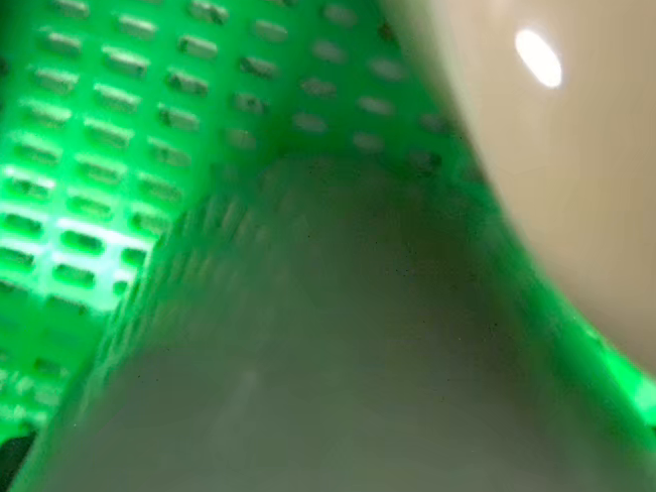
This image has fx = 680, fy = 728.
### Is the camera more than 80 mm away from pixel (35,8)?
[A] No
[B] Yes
B

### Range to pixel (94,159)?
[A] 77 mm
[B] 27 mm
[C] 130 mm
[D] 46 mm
C

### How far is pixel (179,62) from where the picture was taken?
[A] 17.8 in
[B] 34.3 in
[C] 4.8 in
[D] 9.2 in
C

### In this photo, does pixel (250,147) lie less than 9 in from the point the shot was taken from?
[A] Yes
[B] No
A

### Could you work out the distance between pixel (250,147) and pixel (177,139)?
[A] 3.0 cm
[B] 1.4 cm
B

